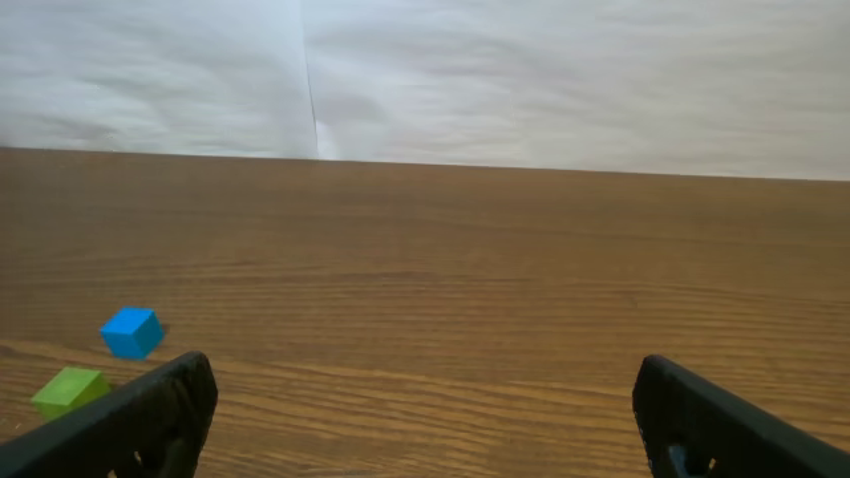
Query: how much to move the arm left or right and up or down so it lines up with the green cube at (77, 385)
Result: Left 8.7 in, down 5.3 in
Query: Is the blue cube at (130, 332) left or right of the gripper, and by how much?
Result: Left 8.6 in
Query: How far does the TCP still need to travel forward to reach the level of the blue cube at (130, 332)?
Result: Approx. 6.7 in
Query: if the hand moves 7 in straight ahead, does it still fall short of the green cube at (77, 385)
Result: No
